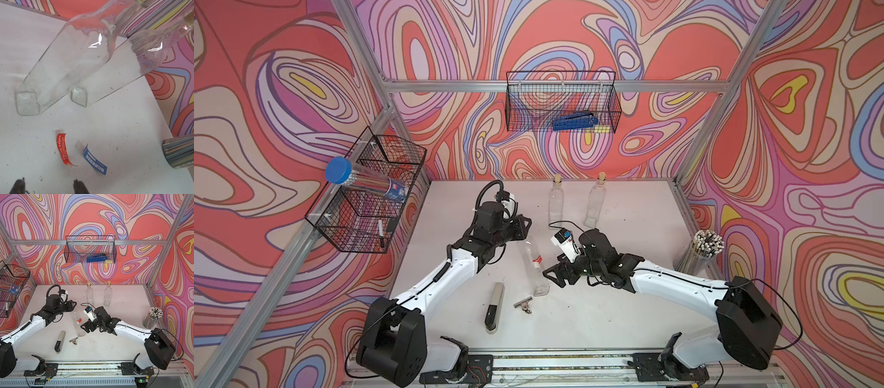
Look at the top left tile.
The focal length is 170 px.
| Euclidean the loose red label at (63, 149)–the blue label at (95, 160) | 83 millimeters |
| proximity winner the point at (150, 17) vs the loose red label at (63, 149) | The loose red label at (63, 149) |
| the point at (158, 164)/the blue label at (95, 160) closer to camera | The blue label at (95, 160) |
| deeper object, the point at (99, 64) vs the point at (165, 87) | The point at (165, 87) |
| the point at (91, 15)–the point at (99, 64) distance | 53 millimeters |
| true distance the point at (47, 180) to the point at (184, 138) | 444 millimeters |
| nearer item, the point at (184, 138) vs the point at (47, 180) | The point at (47, 180) |
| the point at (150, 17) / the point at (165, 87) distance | 287 millimeters |
